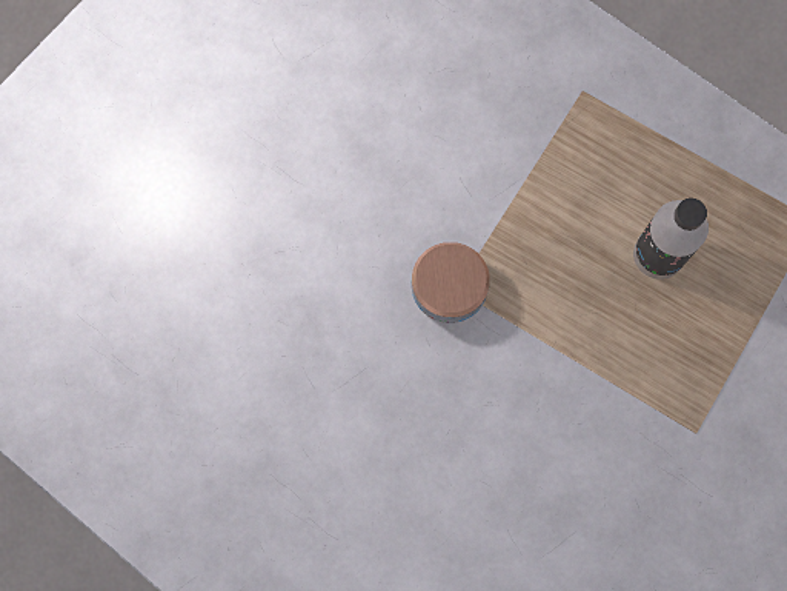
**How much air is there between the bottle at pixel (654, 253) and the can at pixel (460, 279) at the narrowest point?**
about 16.7 centimeters

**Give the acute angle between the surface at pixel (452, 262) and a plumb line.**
about 90 degrees

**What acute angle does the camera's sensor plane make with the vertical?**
about 75 degrees

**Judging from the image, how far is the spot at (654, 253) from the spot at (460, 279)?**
about 20.7 centimeters

